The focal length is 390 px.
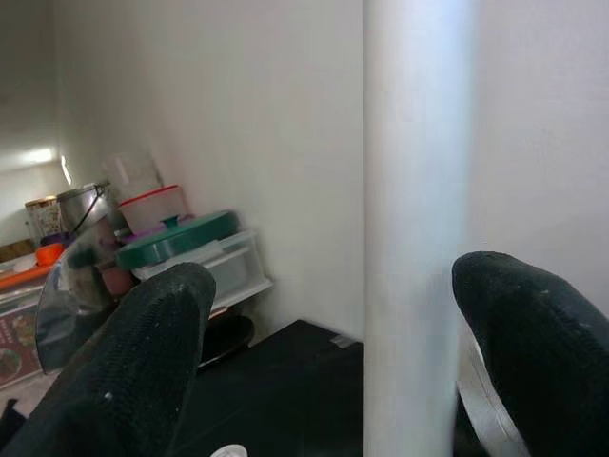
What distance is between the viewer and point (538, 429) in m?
0.069

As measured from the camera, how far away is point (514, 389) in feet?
0.244

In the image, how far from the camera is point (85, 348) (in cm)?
6.6

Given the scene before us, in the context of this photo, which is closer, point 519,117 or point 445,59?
point 445,59

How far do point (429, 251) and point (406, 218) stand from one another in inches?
0.40

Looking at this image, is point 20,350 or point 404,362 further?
point 20,350

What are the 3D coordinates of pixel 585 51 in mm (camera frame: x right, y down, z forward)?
(243, -157, 342)

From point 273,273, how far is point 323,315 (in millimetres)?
169

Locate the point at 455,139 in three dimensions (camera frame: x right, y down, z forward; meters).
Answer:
(0.036, -0.023, 0.097)

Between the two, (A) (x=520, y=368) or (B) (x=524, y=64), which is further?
(B) (x=524, y=64)

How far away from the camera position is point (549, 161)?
39.0cm

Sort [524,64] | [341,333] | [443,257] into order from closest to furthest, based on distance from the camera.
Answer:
[443,257], [524,64], [341,333]

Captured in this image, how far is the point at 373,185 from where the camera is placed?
0.102 meters

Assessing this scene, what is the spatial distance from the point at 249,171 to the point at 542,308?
0.821 m

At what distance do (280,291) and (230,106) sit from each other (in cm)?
43.0

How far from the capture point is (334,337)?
773 millimetres

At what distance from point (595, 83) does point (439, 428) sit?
375 mm

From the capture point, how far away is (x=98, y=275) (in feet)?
3.324

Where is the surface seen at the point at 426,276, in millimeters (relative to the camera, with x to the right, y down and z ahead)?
(30, 12, 99)

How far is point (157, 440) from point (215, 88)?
0.890m

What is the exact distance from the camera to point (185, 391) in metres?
0.077

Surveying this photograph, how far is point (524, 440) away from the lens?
0.072m

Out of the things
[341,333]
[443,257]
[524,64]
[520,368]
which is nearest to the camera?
[520,368]
